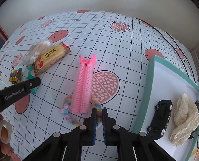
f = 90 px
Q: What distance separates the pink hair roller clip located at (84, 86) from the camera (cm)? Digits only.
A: 13.8
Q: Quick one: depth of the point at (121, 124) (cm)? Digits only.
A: 12.6
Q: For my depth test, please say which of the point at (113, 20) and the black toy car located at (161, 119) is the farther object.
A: point at (113, 20)
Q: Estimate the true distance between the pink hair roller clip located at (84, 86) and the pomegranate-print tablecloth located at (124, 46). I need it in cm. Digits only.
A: 13.9
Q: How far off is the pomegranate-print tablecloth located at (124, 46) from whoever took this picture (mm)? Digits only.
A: 193
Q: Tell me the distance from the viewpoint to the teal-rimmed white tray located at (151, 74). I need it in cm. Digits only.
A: 13.9
